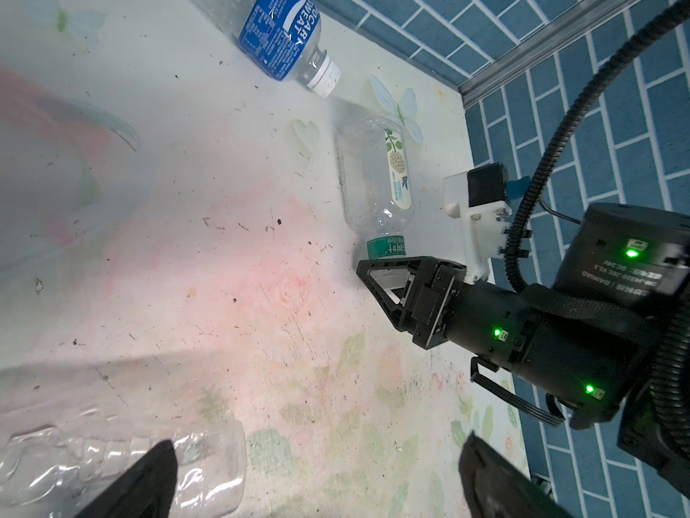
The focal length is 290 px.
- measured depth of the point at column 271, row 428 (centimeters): 22.7
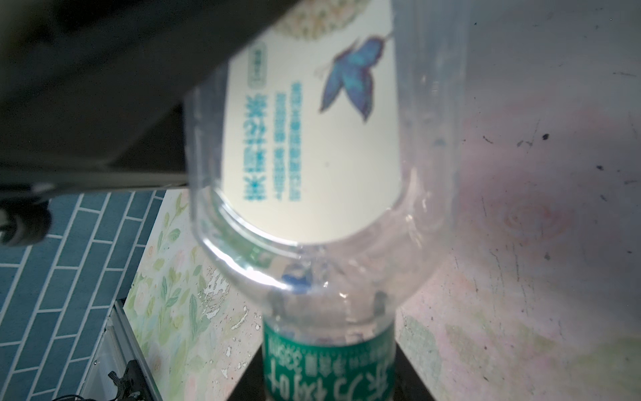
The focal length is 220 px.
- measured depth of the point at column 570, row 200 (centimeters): 16.0
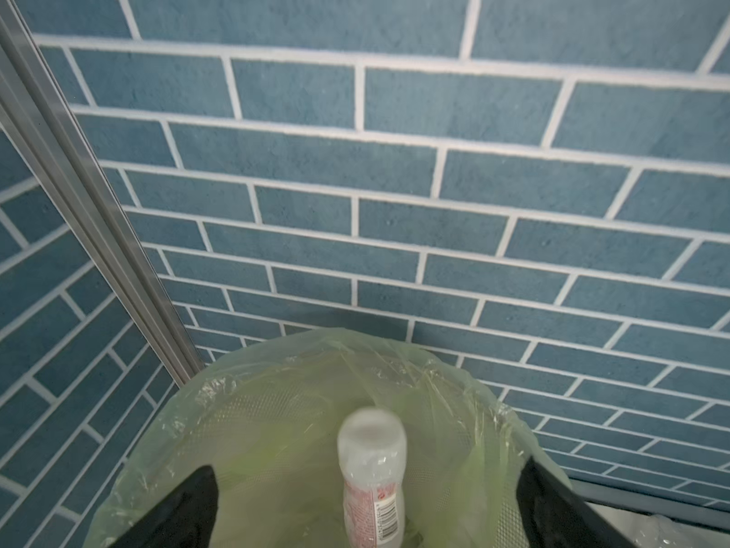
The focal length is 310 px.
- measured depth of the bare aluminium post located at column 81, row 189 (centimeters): 28.0
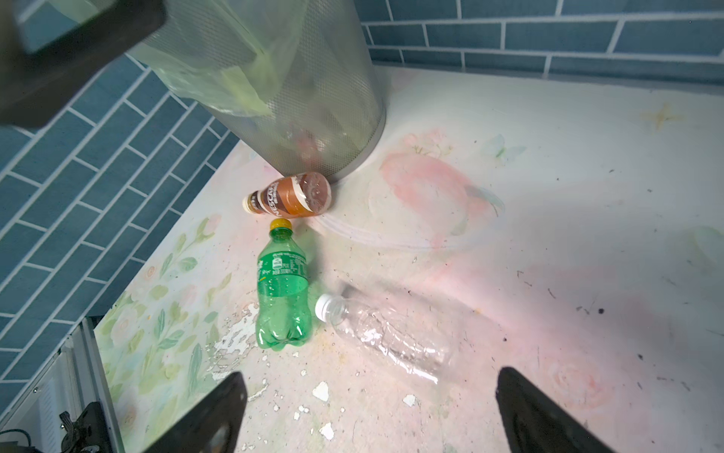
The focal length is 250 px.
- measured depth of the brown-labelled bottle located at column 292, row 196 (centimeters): 34.9
